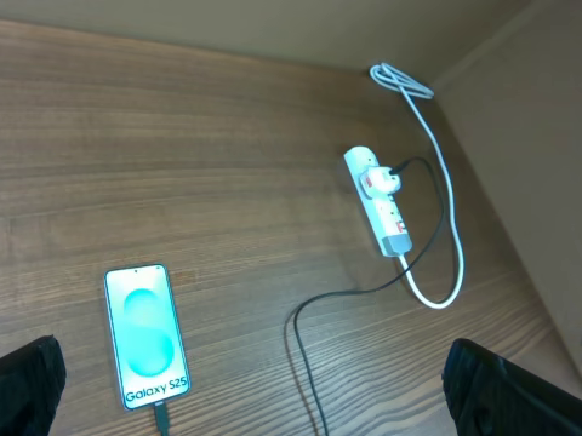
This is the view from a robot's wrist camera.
Measured across, the phone comes to seven centimetres.
